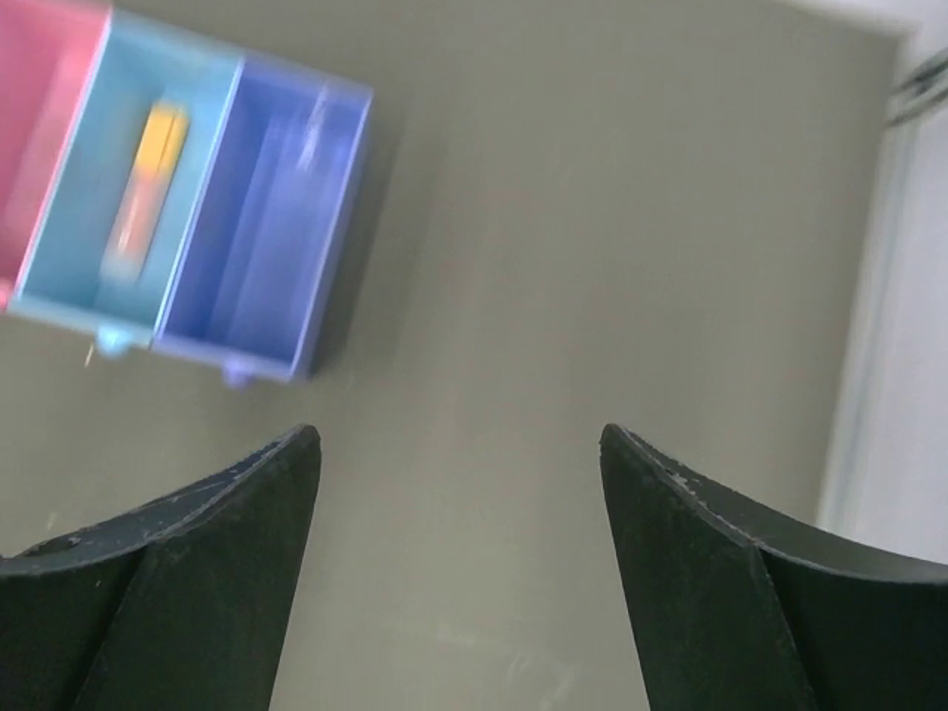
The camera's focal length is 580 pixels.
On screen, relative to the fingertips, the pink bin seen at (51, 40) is higher.
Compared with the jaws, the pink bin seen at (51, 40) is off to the left.
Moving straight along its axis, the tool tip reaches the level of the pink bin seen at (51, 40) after 30.8 centimetres.
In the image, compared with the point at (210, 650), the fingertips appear higher.
